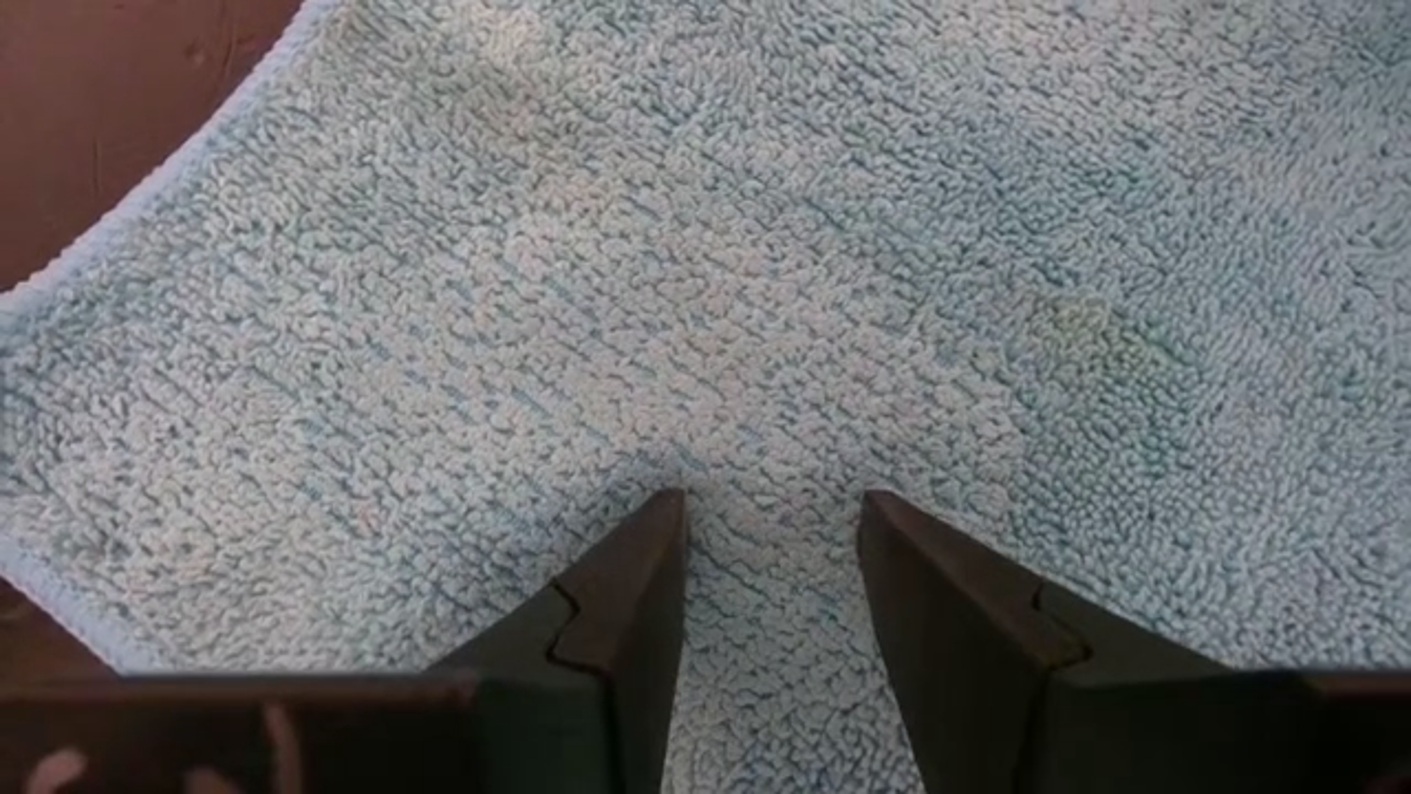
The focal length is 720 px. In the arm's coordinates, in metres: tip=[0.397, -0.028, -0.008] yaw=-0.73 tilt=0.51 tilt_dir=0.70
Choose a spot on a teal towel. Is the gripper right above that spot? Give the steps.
Teal towel: at (770, 561)
Where the gripper would land: (776, 529)
Gap right in the image ≈ -0.001 m
Gap up in the image ≈ -0.005 m
Image right, in the arm's axes = (cos(yaw), sin(yaw)) = (cos(-0.73), sin(-0.73)) = (0.745, -0.667)
Image up, in the arm's axes = (-sin(yaw), cos(yaw)) = (0.667, 0.745)
Move = gap right * image right + gap up * image up = -0.001 * (0.745, -0.667) + (-0.005) * (0.667, 0.745) = (-0.004, -0.003) m
New position = tip + move = (0.397, -0.028) + (-0.004, -0.003) = (0.393, -0.031) m
Distance to move = sqrt((-0.004)^2 + (-0.003)^2) = 0.005 m
Lined up (within 0.02 m)? 0.005 < 0.02, so yes
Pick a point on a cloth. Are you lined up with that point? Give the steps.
Cloth: at (770, 640)
Where the gripper would land: (776, 529)
Gap right in the image ≈ -0.002 m
Gap up in the image ≈ -0.016 m
Image right, in the arm's axes = (cos(yaw), sin(yaw)) = (cos(-0.73), sin(-0.73)) = (0.745, -0.667)
Image up, in the arm's axes = (-sin(yaw), cos(yaw)) = (0.667, 0.745)
Move = gap right * image right + gap up * image up = -0.002 * (0.745, -0.667) + (-0.016) * (0.667, 0.745) = (-0.012, -0.011) m
New position = tip + move = (0.397, -0.028) + (-0.012, -0.011) = (0.385, -0.039) m
Distance to move = sqrt((-0.012)^2 + (-0.011)^2) = 0.016 m
Lined up (within 0.02 m)? 0.016 < 0.02, so yes
